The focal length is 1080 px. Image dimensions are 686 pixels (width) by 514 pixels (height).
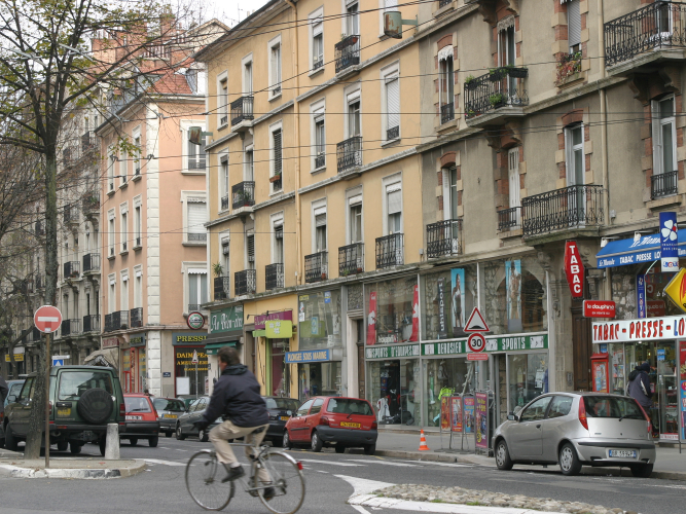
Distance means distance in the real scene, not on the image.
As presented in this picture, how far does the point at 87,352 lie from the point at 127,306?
9.38 metres

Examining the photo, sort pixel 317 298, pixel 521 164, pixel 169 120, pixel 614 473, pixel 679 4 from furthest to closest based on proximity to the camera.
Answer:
1. pixel 169 120
2. pixel 317 298
3. pixel 521 164
4. pixel 679 4
5. pixel 614 473

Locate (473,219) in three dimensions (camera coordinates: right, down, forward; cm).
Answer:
(378, -109, 3120)

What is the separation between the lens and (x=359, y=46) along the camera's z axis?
37.4 meters

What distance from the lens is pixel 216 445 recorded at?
37.8ft

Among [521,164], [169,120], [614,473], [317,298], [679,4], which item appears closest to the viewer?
[614,473]

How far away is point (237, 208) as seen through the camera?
1826 inches

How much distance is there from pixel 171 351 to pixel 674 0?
3891 centimetres

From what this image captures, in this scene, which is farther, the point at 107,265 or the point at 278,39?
the point at 107,265

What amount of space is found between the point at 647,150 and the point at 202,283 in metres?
36.8

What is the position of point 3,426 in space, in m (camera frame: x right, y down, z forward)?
(-8.25, 4.11, 26.41)

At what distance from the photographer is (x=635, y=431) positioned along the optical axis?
1830 cm

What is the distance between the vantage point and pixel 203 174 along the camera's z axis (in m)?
58.4

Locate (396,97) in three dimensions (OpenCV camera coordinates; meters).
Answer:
(1.75, -5.22, 35.22)

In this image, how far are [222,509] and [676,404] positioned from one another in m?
14.5

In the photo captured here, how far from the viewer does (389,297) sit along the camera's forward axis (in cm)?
3573

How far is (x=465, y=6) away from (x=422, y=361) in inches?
427

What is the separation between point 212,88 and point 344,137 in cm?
1344

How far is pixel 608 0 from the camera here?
25.5 m

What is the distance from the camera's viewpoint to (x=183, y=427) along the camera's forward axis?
35.8 m

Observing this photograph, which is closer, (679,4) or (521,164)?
(679,4)

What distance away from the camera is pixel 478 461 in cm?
2272
